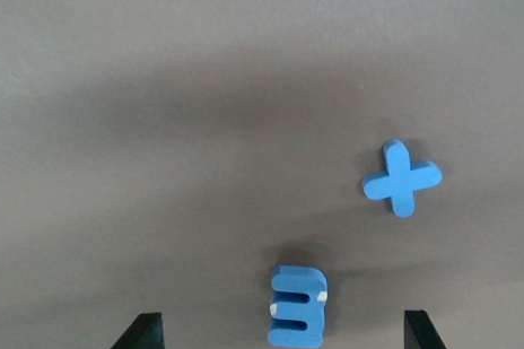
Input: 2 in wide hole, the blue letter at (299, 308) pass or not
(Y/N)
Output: Y
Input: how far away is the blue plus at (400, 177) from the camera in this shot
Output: It's roughly 17 cm from the lens.
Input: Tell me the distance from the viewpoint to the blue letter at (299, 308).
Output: Somewhere near 18 cm.
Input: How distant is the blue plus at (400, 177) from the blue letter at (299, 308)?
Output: My estimate is 7 cm.
